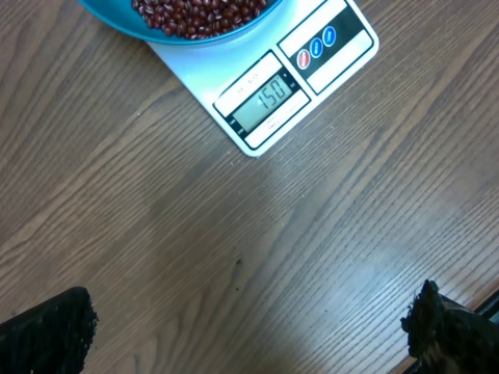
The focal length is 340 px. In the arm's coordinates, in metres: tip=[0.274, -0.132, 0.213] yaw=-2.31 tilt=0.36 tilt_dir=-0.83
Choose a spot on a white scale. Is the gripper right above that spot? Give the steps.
White scale: at (263, 76)
Spot straight below the gripper: (249, 200)
Error right in the image: about 0.010 m
Error up in the image: about 0.109 m
Image right, in the arm's axes = (cos(yaw), sin(yaw)) = (cos(-2.31), sin(-2.31)) = (-0.674, -0.739)
Image up, in the arm's axes = (-sin(yaw), cos(yaw)) = (0.739, -0.674)
Move = error right * image right + error up * image up = 0.010 * (-0.674, -0.739) + 0.109 * (0.739, -0.674) = (0.074, -0.081) m
New position = tip + move = (0.274, -0.132) + (0.074, -0.081) = (0.348, -0.213) m
Distance to move = sqrt(0.074^2 + (-0.081)^2) = 0.110 m
Lined up (within 0.02 m)? 0.110 >= 0.02, so no
